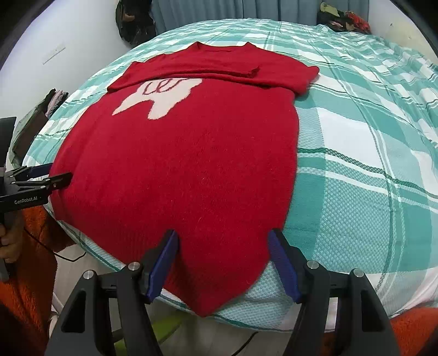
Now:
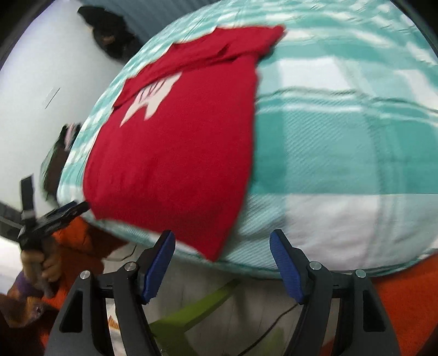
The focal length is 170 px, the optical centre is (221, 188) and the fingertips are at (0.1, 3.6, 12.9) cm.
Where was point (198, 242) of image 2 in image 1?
[190, 295]
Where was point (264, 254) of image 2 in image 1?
[263, 315]
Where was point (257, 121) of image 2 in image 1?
[298, 180]
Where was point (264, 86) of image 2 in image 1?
[305, 135]
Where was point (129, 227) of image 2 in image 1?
[96, 246]
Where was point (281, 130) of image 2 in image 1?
[321, 200]
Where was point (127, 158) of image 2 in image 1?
[114, 162]
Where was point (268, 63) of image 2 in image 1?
[305, 106]
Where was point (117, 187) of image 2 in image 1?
[93, 196]
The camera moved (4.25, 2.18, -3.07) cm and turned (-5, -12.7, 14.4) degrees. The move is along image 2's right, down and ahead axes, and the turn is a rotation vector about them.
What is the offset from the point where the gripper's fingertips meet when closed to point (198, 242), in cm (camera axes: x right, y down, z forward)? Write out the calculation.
In image 1: (190, 295)
Lens distortion: large, but it has little effect on this depth
Corrected for the turn = (190, 295) rotated by (5, 12.7, -14.4) degrees = (253, 275)
Disparity in x = 253 - 198 = 55 px
Pixels from centre = 253 - 221 = 32 px
Depth = (focal length × move right - pixels from centre × move ahead) / disparity = (170 × 4.25 - 32 × (-3.07)) / 55 = (722.5 - (-98.24)) / 55 = 820.74 / 55 = 14.9 cm
Right of the camera ≈ -2.1 cm
Down from the camera ≈ 5.0 cm
Offset = (right, down, depth) - fingertips = (-2.1, 5.0, 14.9) - (0.1, 3.6, 12.9) = (-2.2, 1.4, 2.0) cm
Would the fingertips close on that exact spot? no
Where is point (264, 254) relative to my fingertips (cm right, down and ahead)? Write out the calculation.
In image 1: (263, 315)
Lens distortion: too large to triangulate
Estimated depth ≈ 12.4 cm
Right of the camera ≈ 3.4 cm
Down from the camera ≈ 5.3 cm
Offset = (right, down, depth) - fingertips = (3.4, 5.3, 12.4) - (0.1, 3.6, 12.9) = (3.3, 1.7, -0.5) cm
Would the fingertips close on that exact spot? maybe
